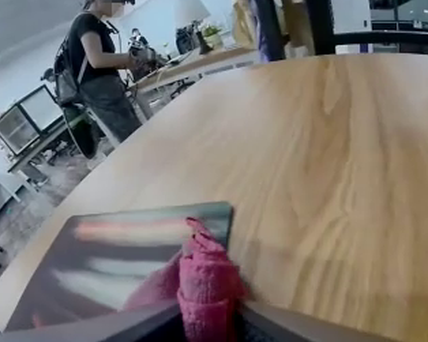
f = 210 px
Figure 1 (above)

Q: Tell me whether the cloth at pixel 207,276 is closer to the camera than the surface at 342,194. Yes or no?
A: Yes.
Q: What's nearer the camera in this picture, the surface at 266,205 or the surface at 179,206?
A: The surface at 266,205.
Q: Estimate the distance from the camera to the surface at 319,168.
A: 16.8 cm.
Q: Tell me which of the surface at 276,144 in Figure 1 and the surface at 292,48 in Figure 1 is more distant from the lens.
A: The surface at 292,48 in Figure 1.
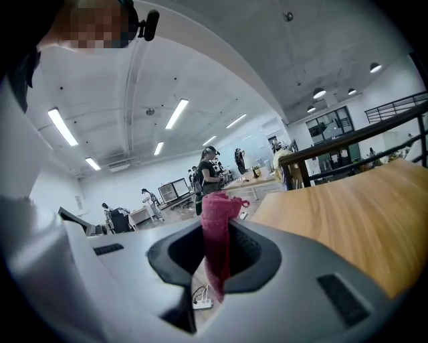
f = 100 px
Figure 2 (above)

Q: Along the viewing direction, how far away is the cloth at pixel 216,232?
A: 7.8 cm.
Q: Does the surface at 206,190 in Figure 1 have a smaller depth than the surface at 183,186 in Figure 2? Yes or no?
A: Yes.
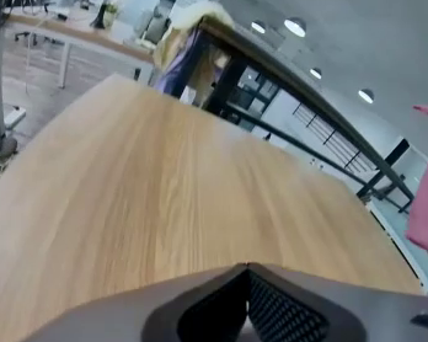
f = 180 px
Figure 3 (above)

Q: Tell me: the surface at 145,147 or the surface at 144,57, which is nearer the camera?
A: The surface at 145,147.
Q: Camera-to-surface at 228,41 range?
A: 52.3 cm.
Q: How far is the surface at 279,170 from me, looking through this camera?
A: 51.8 cm.
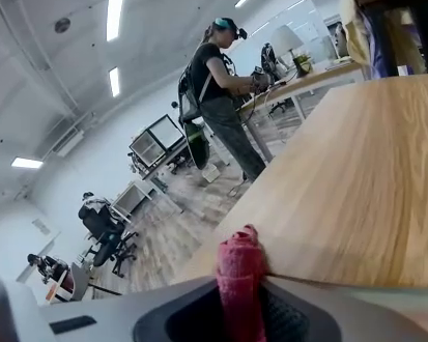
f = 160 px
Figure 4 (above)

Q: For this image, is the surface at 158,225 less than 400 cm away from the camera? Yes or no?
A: Yes.
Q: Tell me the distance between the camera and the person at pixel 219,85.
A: 106.1 cm.
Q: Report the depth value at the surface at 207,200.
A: 213.2 cm.
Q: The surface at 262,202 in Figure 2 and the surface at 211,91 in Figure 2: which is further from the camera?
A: The surface at 211,91 in Figure 2.
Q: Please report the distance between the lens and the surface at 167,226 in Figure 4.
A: 232.4 cm.
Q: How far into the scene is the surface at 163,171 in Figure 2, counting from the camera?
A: 496.2 cm.
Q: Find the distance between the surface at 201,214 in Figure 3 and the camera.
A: 25.9 cm.
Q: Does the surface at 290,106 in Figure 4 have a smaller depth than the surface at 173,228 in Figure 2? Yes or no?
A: No.
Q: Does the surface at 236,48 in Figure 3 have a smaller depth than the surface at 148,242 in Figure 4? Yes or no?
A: Yes.
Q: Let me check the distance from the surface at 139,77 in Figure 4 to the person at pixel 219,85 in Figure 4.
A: 491.0 cm.
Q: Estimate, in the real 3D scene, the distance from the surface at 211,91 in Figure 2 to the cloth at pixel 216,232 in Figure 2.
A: 400.6 cm.
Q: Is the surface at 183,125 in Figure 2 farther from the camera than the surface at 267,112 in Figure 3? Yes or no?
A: No.
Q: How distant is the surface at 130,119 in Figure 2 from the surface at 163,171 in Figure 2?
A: 312.7 cm.
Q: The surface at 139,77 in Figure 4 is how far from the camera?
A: 460.6 cm.
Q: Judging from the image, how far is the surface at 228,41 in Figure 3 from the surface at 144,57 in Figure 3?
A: 47.4 cm.
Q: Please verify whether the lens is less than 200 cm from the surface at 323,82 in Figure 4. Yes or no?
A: Yes.
